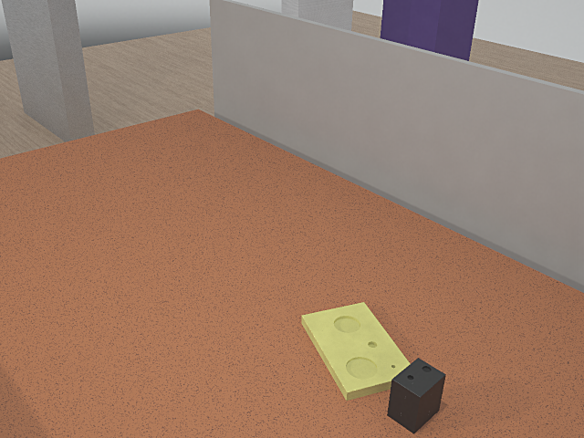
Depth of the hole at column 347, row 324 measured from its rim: 6 mm
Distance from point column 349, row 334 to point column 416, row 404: 202 mm
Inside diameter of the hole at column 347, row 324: 45 mm
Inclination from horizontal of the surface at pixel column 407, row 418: 90 degrees
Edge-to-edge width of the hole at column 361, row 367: 48 mm
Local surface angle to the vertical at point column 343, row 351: 90 degrees
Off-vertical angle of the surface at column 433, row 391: 1 degree
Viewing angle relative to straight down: 60 degrees
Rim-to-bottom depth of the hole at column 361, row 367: 4 mm
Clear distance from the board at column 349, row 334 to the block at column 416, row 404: 18 mm
